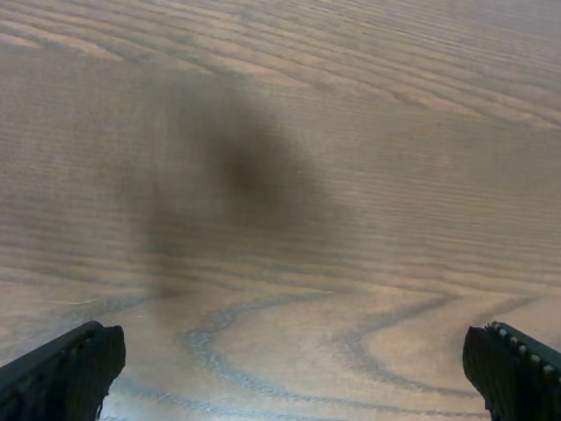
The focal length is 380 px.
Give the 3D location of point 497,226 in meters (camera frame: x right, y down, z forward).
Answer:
(0.200, 0.015, 0.339)

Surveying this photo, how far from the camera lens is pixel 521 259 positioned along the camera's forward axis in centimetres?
33.4

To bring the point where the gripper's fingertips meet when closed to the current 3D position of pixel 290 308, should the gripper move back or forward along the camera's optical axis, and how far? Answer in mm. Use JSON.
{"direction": "forward", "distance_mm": 185}

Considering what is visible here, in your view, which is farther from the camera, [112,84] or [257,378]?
[112,84]

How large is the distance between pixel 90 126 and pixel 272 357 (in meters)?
0.217

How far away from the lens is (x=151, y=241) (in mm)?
275

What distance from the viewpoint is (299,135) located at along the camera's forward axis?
1.070ft

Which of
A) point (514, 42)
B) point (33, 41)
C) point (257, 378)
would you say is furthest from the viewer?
point (514, 42)

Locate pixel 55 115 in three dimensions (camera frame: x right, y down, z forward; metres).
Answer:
(-0.167, -0.071, 0.288)

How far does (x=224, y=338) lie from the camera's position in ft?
0.868

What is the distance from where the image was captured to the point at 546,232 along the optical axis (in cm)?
34.9

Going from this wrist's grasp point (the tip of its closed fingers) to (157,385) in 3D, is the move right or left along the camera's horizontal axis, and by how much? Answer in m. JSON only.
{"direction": "left", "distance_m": 0.083}

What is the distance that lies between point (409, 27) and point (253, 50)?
17.5 cm

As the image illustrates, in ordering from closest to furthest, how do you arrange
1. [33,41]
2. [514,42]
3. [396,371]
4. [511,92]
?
[396,371] < [33,41] < [511,92] < [514,42]

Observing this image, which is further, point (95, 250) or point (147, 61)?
point (147, 61)

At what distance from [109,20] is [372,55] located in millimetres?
238

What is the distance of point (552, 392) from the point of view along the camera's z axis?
0.068 meters

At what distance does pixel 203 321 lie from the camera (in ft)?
0.871

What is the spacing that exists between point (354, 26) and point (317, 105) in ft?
0.350

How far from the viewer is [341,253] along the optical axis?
30.1cm

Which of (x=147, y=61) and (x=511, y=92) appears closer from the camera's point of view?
(x=147, y=61)

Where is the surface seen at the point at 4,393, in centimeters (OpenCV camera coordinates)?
(-4.6, 3.0, 6.4)

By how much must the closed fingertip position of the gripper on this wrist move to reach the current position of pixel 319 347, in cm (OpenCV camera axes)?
(2.5, 6.6, 18.0)

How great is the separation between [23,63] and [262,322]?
10.47 inches

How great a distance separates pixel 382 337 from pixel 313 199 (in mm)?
120

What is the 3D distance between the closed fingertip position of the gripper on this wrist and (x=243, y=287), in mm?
186

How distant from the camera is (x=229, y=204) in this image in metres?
0.295
